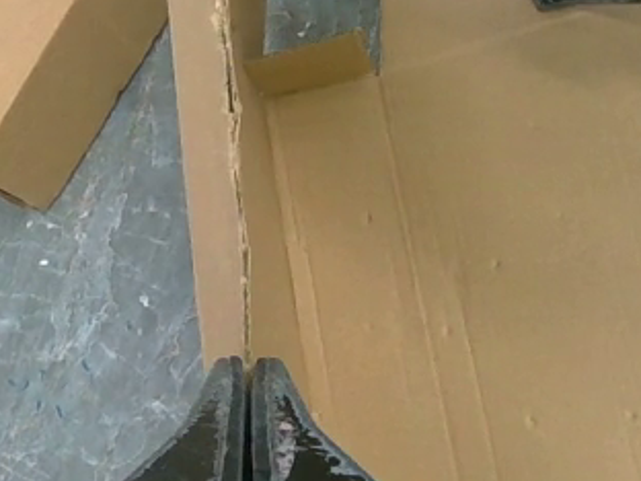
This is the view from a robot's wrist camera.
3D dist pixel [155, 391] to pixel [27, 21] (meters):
0.198
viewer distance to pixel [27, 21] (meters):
0.398
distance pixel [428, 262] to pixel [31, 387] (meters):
0.218
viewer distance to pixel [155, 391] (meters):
0.394
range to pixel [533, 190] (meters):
0.367
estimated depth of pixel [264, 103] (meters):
0.415
